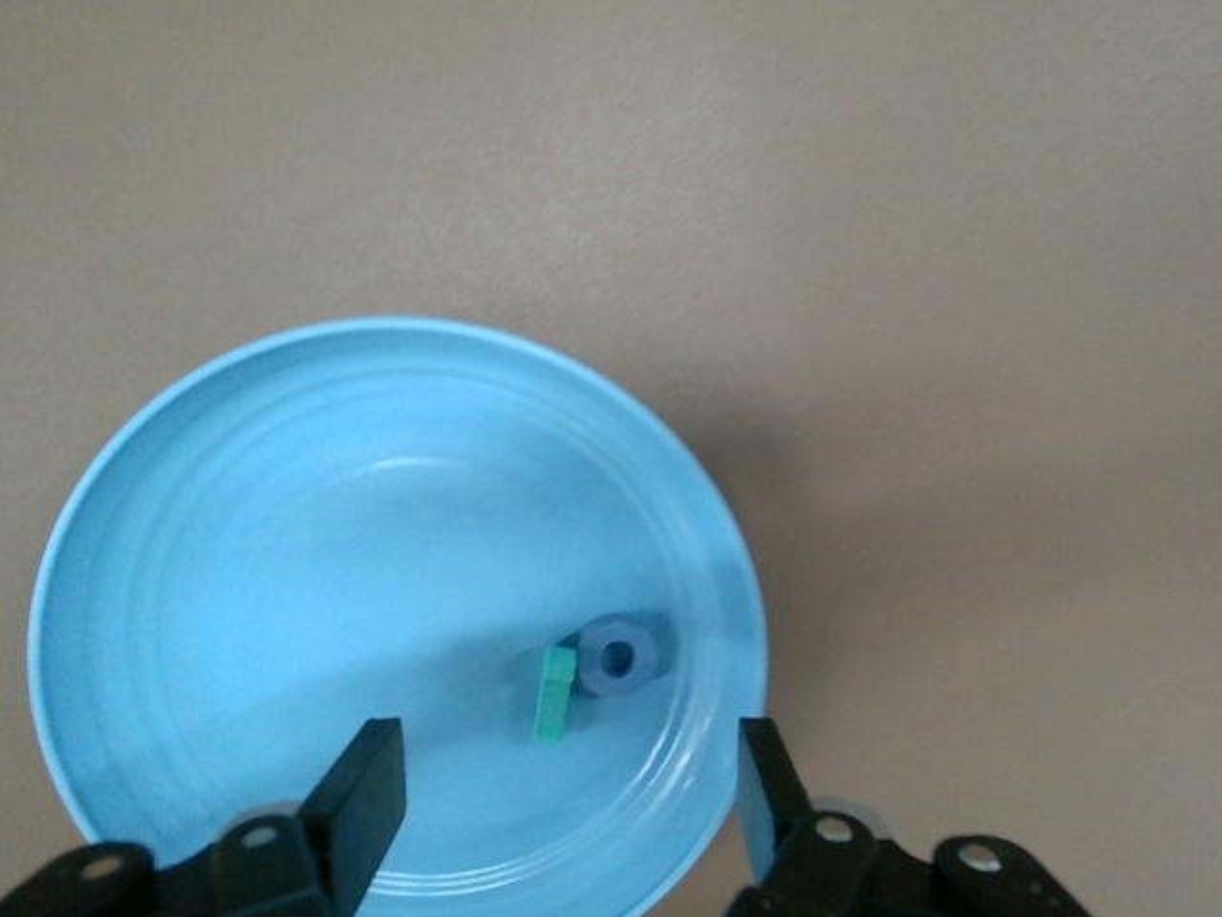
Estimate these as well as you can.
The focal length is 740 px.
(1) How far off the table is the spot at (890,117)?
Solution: It's 0.0 inches up.
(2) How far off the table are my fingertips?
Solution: The tips are 2.6 inches up.
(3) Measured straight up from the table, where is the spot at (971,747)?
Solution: Its height is 0.0 inches.
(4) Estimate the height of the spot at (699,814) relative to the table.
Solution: Its height is 0.8 inches.
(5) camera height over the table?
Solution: It's 8.6 inches up.
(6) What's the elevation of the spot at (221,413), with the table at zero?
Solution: It's 0.7 inches up.
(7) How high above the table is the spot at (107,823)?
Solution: It's 0.8 inches up.
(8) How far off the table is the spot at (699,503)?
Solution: It's 0.9 inches up.
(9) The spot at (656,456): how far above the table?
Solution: Its height is 0.8 inches.
